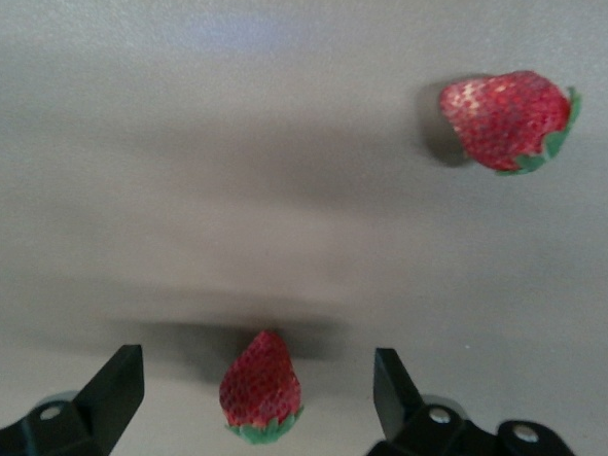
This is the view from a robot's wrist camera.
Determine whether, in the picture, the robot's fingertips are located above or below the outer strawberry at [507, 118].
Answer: below
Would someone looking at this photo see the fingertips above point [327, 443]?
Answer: yes
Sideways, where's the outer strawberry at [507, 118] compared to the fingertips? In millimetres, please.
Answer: 74 millimetres to the right
